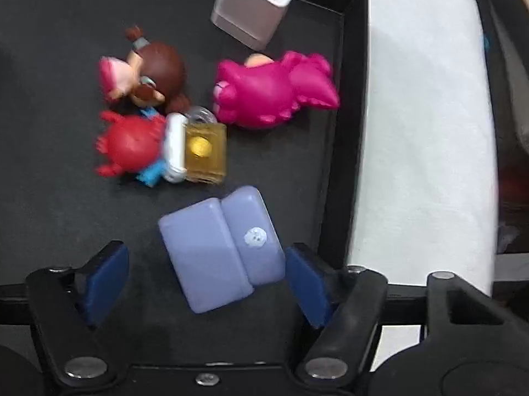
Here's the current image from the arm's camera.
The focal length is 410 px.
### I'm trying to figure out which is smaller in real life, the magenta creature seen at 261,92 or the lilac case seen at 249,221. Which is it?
the lilac case

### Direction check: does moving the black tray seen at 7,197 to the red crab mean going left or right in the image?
right

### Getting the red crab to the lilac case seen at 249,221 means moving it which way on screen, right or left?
right

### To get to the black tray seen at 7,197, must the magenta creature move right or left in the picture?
left

